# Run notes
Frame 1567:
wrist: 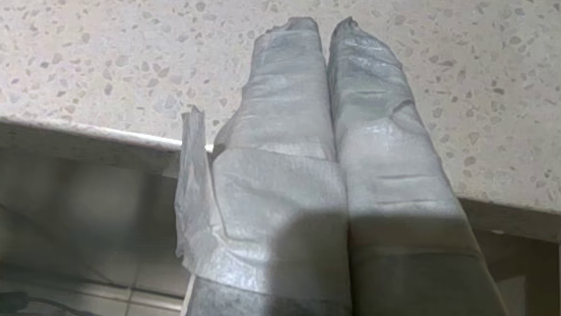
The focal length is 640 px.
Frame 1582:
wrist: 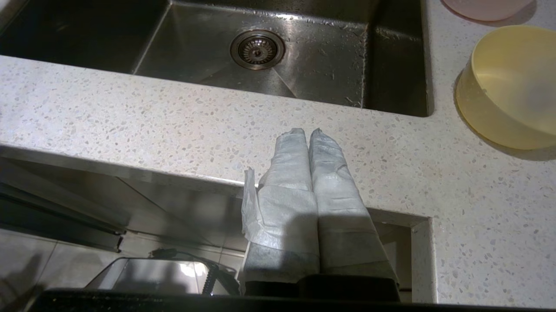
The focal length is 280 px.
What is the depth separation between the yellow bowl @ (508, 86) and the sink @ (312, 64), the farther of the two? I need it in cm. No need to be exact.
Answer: 28 centimetres
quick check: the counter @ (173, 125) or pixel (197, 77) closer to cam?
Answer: the counter @ (173, 125)
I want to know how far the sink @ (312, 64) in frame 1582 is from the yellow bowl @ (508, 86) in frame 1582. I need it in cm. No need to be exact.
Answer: 34 centimetres
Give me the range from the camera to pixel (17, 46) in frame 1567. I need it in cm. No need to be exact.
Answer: 24 centimetres
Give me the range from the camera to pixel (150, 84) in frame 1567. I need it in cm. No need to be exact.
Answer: 24 centimetres
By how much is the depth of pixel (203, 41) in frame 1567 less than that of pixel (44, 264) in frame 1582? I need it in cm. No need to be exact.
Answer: 77 centimetres
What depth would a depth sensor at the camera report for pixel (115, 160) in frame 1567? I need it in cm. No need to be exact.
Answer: 25 centimetres
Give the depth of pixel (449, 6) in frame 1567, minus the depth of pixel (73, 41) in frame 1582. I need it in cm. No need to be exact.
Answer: -16 centimetres
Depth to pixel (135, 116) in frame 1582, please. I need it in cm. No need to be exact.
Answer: 26 centimetres
